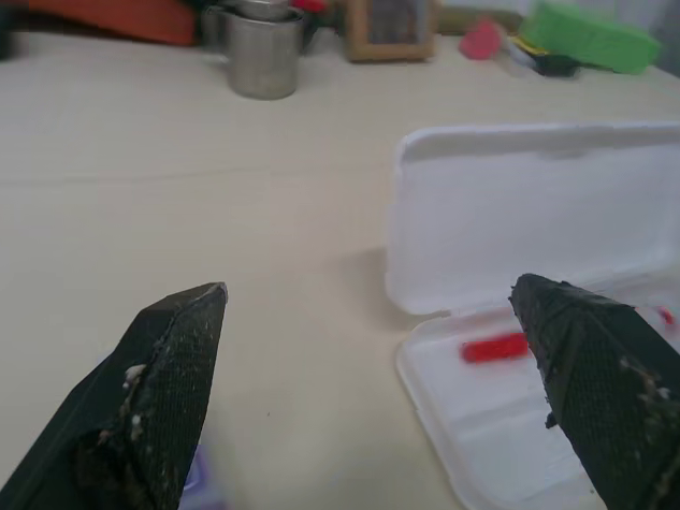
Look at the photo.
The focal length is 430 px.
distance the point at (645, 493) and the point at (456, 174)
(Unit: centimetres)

15.6 centimetres.

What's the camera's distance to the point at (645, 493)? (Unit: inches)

2.4 inches.

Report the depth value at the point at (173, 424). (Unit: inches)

2.7 inches.

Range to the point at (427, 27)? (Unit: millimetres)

555 millimetres.

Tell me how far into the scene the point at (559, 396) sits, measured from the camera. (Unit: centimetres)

8.2 centimetres.

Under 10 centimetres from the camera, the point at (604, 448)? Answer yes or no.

Yes.

